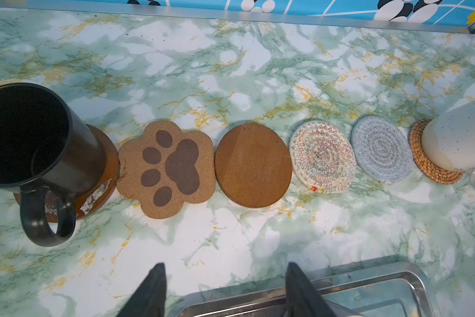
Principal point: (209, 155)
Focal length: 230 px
Question: Assuming the axes x right, y down, z forward, what is the location of the bare brown disc in cm relative to the camera?
Answer: [4.4, 2.6, 31.4]

Question: hey, could you tell me where the black mug is compared to the gripper's fingertips? i'd like x, y, z in cm, with the camera's axes being x right, y down, z forward.
Answer: [-20.1, -5.8, 13.9]

